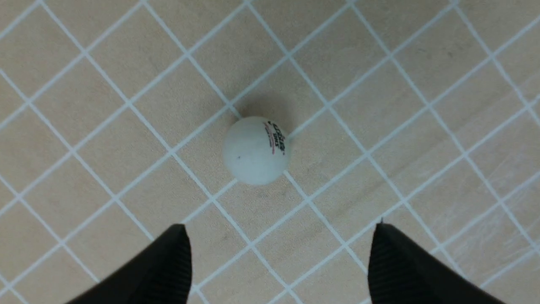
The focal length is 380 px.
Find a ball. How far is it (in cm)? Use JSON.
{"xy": [255, 146], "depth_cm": 20.4}
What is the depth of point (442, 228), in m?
0.25
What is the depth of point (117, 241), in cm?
24.9
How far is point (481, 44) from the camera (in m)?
0.23
